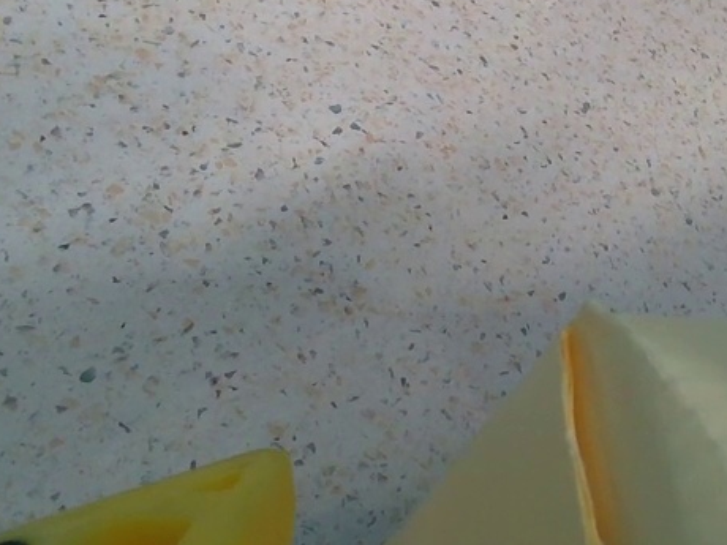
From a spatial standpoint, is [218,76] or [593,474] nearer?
[593,474]

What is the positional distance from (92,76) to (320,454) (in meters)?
0.124

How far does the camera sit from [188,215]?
17.0 cm

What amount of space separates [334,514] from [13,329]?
3.33 inches

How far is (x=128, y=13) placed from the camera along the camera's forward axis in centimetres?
19.4

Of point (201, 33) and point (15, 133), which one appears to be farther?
point (201, 33)

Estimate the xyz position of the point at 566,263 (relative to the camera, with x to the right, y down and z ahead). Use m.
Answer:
(0.069, -0.003, 0.204)

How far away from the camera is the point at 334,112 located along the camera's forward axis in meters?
0.201

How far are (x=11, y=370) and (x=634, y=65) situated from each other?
265 mm

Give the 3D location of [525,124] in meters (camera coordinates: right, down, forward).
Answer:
(0.061, -0.056, 0.228)

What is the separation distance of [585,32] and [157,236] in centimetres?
21.0

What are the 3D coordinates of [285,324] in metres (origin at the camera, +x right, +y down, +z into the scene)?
(-0.020, 0.014, 0.164)

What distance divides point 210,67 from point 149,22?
0.024 metres

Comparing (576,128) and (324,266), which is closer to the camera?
(324,266)

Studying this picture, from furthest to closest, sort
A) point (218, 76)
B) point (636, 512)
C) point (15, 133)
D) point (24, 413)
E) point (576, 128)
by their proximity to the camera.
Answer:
point (576, 128) → point (218, 76) → point (15, 133) → point (24, 413) → point (636, 512)

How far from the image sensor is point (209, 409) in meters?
0.149

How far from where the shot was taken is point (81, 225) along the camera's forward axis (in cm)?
16.0

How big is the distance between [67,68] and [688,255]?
0.715 feet

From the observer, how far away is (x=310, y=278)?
0.565 feet

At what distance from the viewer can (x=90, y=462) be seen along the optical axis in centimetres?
13.7

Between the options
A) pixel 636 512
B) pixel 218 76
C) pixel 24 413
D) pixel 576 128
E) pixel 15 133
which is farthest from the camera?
pixel 576 128

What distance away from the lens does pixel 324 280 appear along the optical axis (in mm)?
174

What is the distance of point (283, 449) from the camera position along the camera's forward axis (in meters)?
0.150
